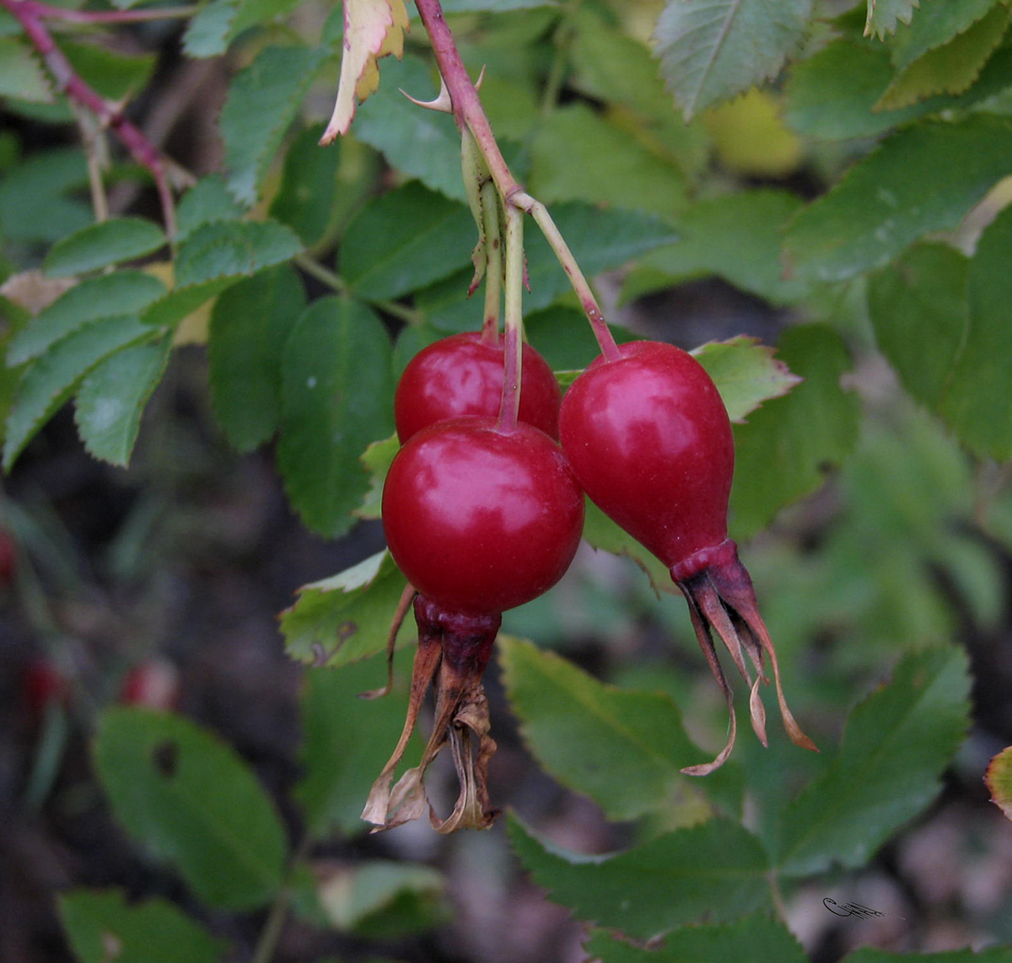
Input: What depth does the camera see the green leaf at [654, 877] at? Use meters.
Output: Around 0.155m
